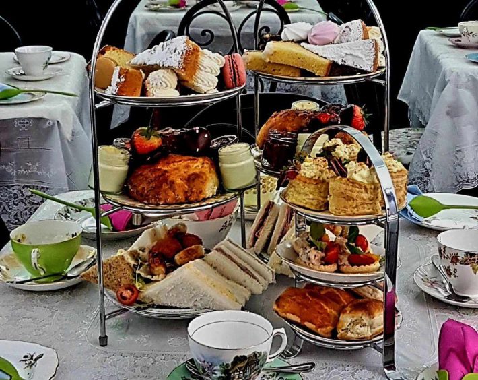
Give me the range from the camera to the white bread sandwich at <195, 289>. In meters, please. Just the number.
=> 1.40
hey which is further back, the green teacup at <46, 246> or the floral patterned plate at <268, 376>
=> green teacup
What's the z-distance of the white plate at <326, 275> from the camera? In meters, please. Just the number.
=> 1.36
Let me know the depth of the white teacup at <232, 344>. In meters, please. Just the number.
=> 1.25
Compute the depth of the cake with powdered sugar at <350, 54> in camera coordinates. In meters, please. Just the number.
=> 1.48
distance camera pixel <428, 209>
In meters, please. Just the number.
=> 1.54
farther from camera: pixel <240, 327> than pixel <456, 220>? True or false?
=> False.
